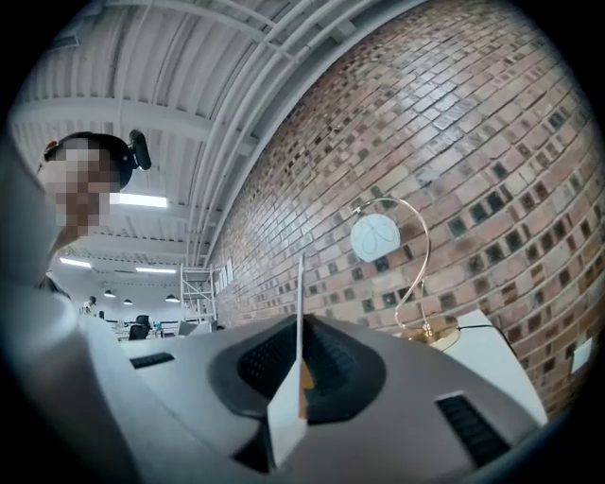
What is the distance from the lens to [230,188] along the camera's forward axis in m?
2.20

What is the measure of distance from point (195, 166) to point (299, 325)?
2467 millimetres

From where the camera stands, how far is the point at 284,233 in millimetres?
872

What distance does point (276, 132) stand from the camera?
1120 mm

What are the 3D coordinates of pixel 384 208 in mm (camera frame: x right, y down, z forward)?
(286, -111, 454)

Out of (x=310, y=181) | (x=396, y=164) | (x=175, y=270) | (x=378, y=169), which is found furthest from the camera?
(x=175, y=270)

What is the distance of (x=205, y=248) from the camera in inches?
129.75

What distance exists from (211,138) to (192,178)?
104.5cm

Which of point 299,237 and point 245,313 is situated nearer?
point 299,237

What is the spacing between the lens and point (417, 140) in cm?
35.9

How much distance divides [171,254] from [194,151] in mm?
2786

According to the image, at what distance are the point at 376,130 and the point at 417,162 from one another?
233mm

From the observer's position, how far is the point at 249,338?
0.205 feet

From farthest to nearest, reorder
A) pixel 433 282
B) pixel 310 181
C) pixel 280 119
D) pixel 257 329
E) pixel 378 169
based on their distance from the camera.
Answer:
1. pixel 280 119
2. pixel 310 181
3. pixel 378 169
4. pixel 433 282
5. pixel 257 329

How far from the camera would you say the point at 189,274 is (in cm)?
245.1

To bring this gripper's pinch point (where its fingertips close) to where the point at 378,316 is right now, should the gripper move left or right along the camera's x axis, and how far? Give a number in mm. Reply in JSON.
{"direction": "right", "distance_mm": 272}

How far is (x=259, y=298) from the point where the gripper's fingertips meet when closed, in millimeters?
1077

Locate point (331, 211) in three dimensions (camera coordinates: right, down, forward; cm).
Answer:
(12.9, -12.9, 62.3)

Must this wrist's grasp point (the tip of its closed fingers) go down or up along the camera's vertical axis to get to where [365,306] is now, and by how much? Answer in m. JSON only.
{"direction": "down", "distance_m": 0.191}

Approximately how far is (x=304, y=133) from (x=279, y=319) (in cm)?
104.4

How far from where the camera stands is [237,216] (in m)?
1.59

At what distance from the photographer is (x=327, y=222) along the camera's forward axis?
63.5 centimetres

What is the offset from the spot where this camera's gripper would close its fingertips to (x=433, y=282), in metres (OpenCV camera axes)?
(0.388, 0.070, 0.215)

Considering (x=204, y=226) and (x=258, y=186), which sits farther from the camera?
(x=204, y=226)

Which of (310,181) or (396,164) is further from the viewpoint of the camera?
(310,181)

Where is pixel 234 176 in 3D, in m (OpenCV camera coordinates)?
(-1.054, -0.998, 2.008)

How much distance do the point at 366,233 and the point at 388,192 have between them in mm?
235
